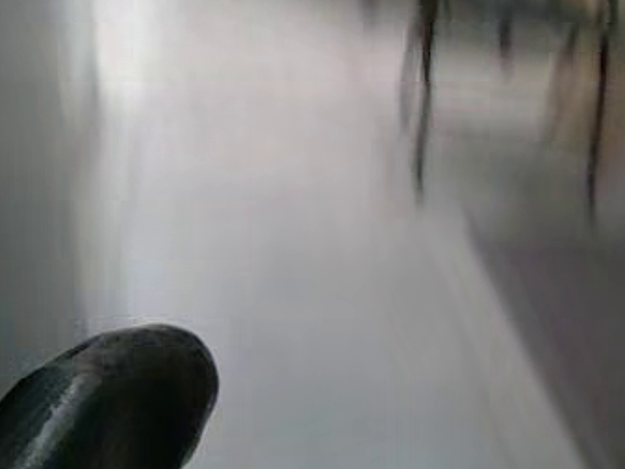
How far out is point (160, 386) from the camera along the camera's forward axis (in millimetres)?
89

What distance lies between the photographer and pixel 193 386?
0.331 feet

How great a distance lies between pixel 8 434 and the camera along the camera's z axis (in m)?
0.070

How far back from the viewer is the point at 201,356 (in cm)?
10.7
